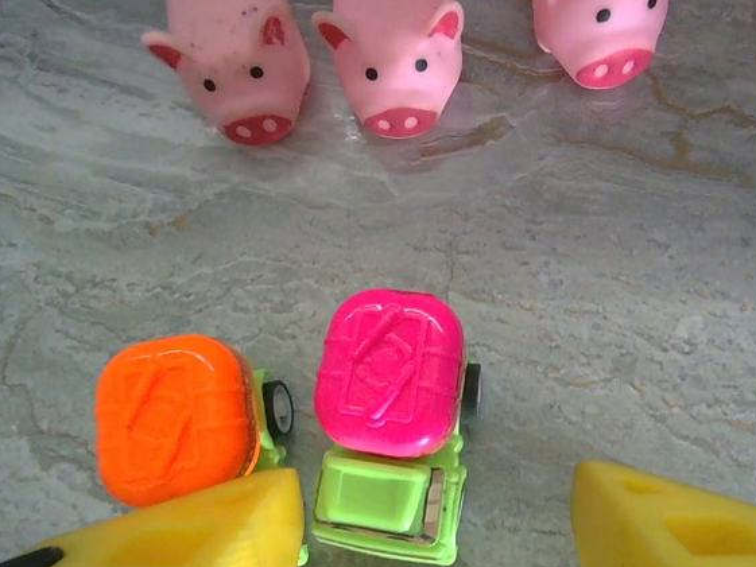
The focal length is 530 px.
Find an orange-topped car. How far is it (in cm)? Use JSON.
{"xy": [175, 412], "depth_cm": 8.9}
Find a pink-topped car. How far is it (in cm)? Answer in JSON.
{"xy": [390, 372], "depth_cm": 8.9}
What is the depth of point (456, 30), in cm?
11.5
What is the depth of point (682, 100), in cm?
13.1
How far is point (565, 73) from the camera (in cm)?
13.6
